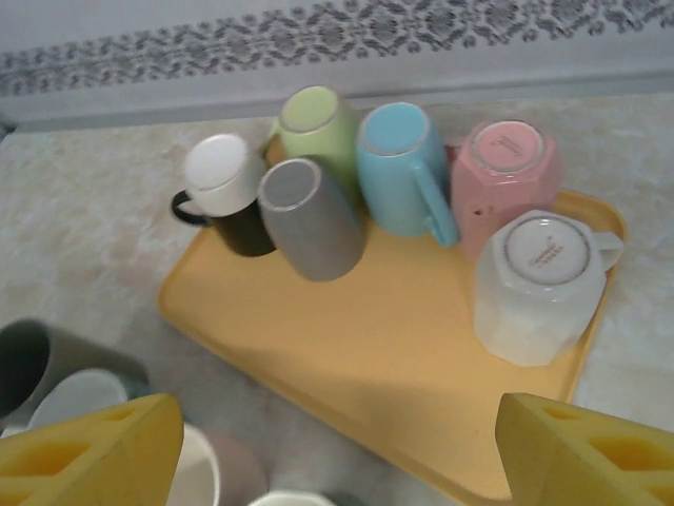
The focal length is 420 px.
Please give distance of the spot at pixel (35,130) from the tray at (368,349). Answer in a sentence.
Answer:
The straight-line distance between the spot at pixel (35,130) and the tray at (368,349) is 0.699 metres.
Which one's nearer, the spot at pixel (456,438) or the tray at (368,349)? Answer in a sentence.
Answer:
Comparing the spot at pixel (456,438) and the tray at (368,349), the smaller distance from the camera belongs to the spot at pixel (456,438).
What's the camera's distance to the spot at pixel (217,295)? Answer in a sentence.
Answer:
The camera depth at the spot at pixel (217,295) is 0.421 metres.
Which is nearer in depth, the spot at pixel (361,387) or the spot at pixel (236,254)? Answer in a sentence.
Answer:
Of the two, the spot at pixel (361,387) and the spot at pixel (236,254), the one nearest the camera is the spot at pixel (361,387).
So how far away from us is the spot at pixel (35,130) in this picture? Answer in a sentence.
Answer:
The distance between the camera and the spot at pixel (35,130) comes out to 0.693 metres.
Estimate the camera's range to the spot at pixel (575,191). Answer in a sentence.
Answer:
Relative to the camera, the spot at pixel (575,191) sits at a depth of 0.360 metres.
